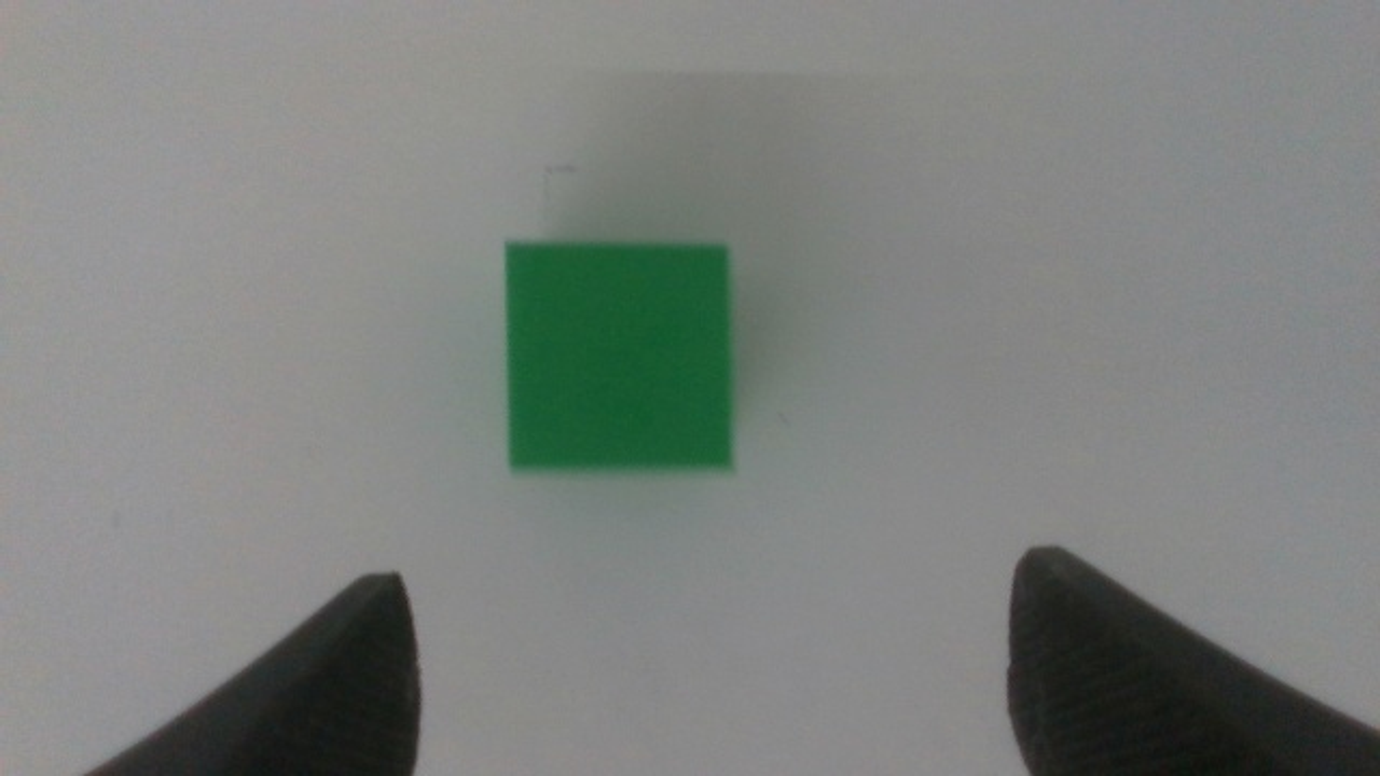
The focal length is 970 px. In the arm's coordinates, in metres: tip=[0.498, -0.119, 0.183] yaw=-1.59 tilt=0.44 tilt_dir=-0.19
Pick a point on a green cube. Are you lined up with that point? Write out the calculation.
Green cube: pixel (619, 363)
Going straight down, the gripper lands at: (672, 524)
Offset right in the image ≈ -0.013 m
Offset up in the image ≈ 0.041 m
Image right, in the arm's axes = (cos(yaw), sin(yaw)) = (cos(-1.59), sin(-1.59)) = (-0.019, -1.000)
Image up, in the arm's axes = (-sin(yaw), cos(yaw)) = (1.000, -0.019)
Move = offset right × image right + offset up × image up = -0.013 × (-0.019, -1.000) + 0.041 × (1.000, -0.019) = (0.041, 0.012) m
Target = tip + move = (0.498, -0.119) + (0.041, 0.012) = (0.539, -0.107) m
Distance to move = √(0.041² + 0.012²) = 0.043 m
Lined up (within 0.02 m)? 0.043 ≥ 0.02, so no
